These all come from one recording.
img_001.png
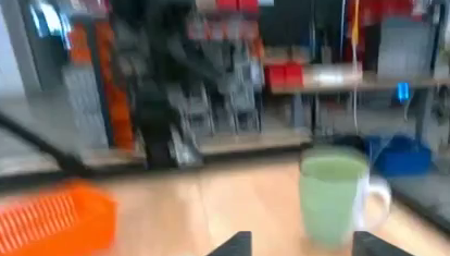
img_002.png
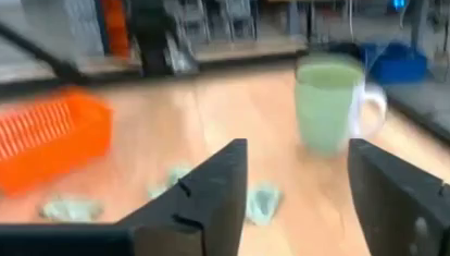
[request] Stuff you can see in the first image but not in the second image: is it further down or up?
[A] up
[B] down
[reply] A
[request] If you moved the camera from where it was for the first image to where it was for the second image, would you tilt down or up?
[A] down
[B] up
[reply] A
